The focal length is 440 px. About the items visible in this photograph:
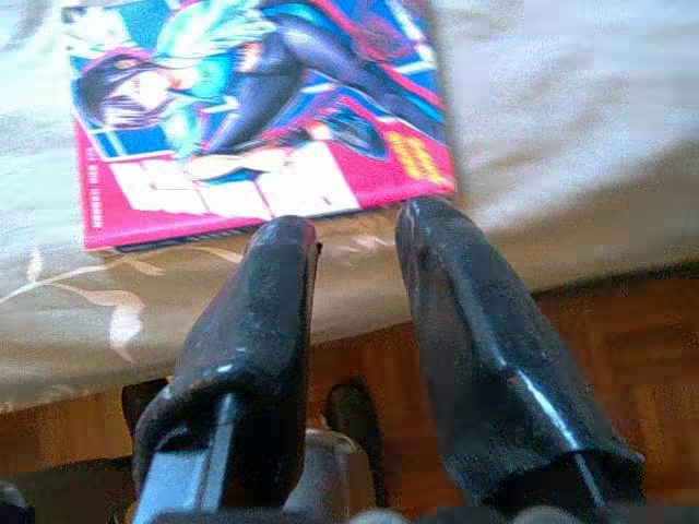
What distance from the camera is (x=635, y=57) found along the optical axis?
9.36 inches

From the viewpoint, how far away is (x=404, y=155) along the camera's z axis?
24.2 cm

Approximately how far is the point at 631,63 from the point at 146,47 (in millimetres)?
277

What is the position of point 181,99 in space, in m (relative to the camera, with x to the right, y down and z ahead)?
(-0.095, -0.092, 0.252)

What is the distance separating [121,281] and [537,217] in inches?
9.97

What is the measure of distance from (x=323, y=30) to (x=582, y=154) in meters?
0.163

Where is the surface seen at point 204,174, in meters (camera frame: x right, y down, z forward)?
(-0.081, -0.048, 0.248)

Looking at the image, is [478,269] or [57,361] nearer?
[478,269]

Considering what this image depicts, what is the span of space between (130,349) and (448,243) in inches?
10.45

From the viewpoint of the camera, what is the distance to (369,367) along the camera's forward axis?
70.8cm

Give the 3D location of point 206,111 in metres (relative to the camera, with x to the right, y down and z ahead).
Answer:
(-0.080, -0.084, 0.250)

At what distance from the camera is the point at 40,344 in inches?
11.10

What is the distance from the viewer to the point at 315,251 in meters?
0.086

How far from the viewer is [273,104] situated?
0.810 ft

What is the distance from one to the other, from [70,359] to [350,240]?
200 mm

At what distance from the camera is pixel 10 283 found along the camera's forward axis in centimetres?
26.5

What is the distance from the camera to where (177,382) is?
60mm

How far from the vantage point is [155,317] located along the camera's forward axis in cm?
27.4

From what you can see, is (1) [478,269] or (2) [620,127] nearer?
(1) [478,269]

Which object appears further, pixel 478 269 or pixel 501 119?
pixel 501 119
